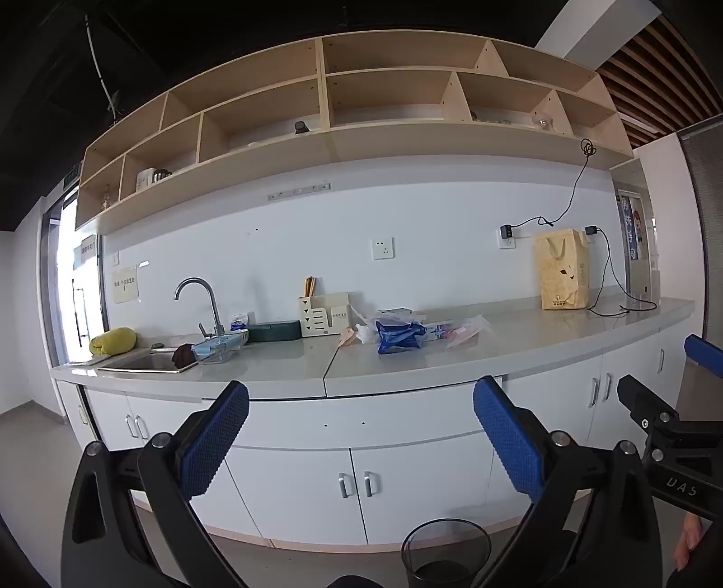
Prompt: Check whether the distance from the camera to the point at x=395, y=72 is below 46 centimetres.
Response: nope

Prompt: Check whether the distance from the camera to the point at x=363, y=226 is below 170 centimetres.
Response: yep

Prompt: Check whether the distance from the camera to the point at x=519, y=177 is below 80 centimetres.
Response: nope

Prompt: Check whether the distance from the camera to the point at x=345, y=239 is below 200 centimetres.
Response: yep

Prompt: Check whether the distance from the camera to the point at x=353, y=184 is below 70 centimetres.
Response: nope

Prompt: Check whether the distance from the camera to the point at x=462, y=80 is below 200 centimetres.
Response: yep

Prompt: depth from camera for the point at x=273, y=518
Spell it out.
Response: seventy-one centimetres

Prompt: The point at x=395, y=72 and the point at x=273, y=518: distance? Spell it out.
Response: one hundred seventy-five centimetres

